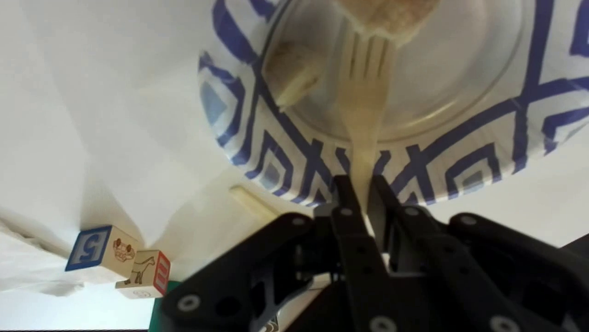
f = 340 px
**What's the range from the camera to the surface at column 420, row 305? (Unit: metres)**
0.085

**How much distance separates the camera from the surface at column 117, row 262? (Unit: metres)**
0.243

**Estimate the distance that separates the surface at column 420, row 305 and the surface at column 444, row 61. (Unit: metres)**
0.117

